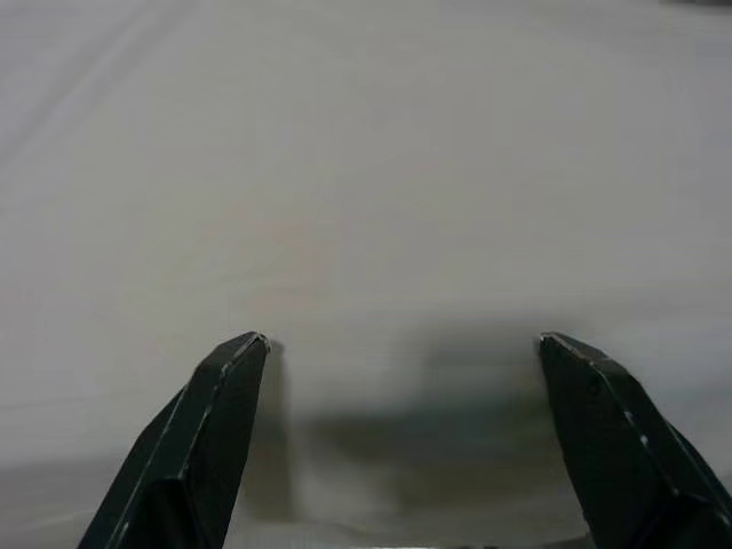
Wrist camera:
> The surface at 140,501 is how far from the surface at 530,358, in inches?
Roughly 3.2in
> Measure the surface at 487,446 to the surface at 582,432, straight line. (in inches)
Roughly 0.9in
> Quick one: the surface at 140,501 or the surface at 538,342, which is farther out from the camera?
The surface at 538,342
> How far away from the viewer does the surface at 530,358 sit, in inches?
Roughly 4.2in
